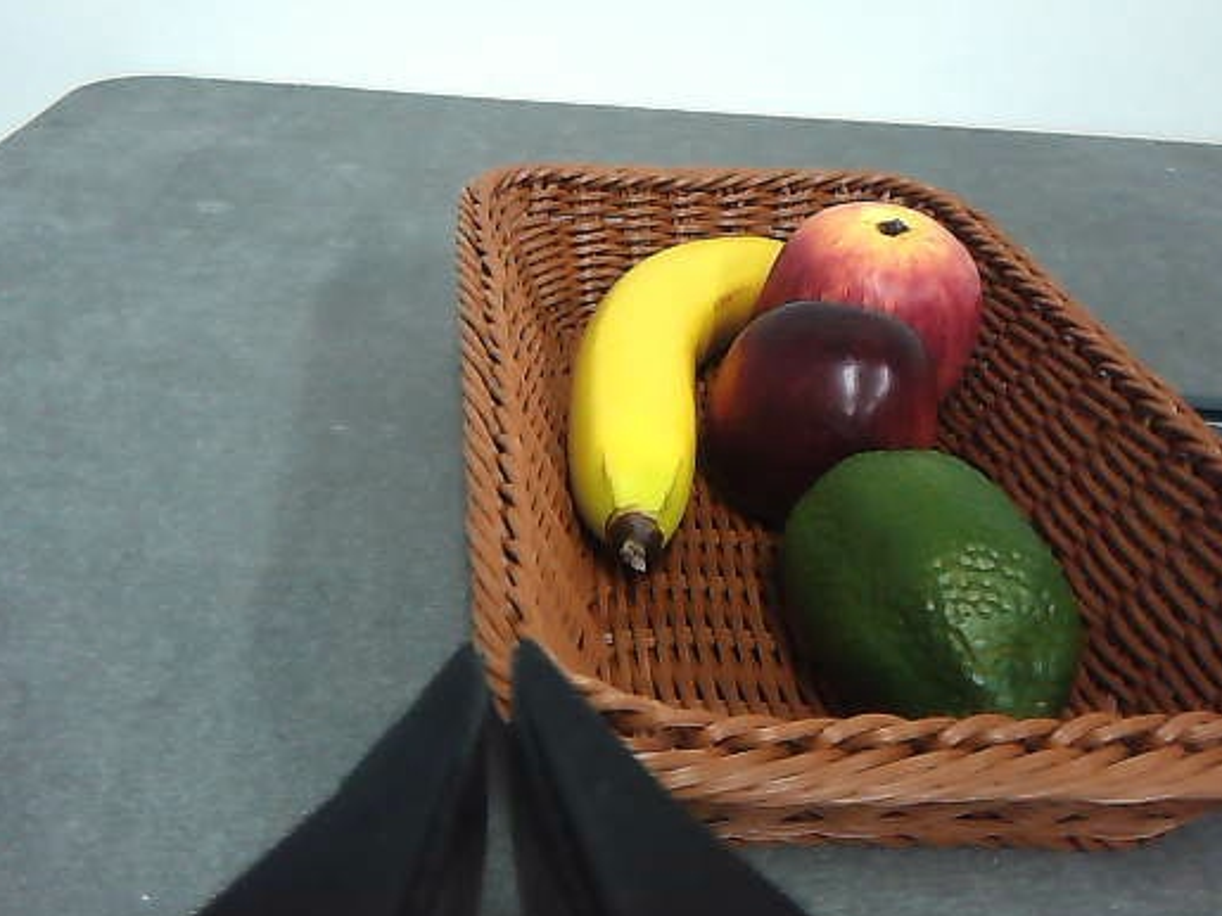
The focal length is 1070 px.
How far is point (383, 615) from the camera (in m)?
0.293
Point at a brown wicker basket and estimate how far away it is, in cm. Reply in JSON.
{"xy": [508, 461], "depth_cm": 25.5}
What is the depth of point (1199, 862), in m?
0.243
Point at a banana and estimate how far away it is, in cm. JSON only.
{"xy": [644, 387], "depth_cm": 31.3}
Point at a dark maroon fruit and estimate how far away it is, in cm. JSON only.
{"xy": [819, 387], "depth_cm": 29.2}
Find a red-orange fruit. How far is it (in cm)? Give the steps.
Location: (879, 266)
Opposite edges: (788, 240), (978, 326)
Size in the image = sqrt((978 - 788)**2 + (326 - 240)**2) = 209 px
Actual size ~ 6.5 cm
Distance = focal length * actual size / size in the image = 1070 * 6.5 / 209 = 33.3 cm
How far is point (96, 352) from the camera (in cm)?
40.3
